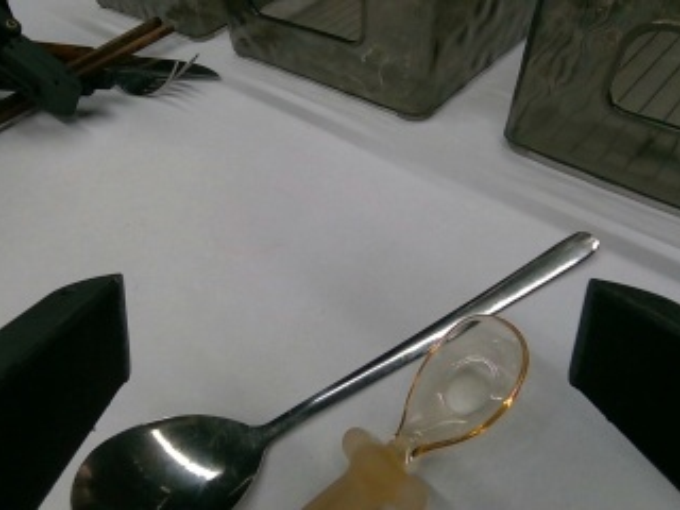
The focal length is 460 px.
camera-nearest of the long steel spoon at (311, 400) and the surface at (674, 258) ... the long steel spoon at (311, 400)
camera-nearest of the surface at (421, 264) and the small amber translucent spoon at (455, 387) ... the small amber translucent spoon at (455, 387)
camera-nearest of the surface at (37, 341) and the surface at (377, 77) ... the surface at (37, 341)
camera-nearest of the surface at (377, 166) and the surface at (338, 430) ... the surface at (338, 430)
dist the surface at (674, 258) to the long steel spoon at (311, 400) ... 13.5 centimetres
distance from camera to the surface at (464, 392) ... 14.0 centimetres
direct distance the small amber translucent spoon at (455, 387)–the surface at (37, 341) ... 11.4 centimetres
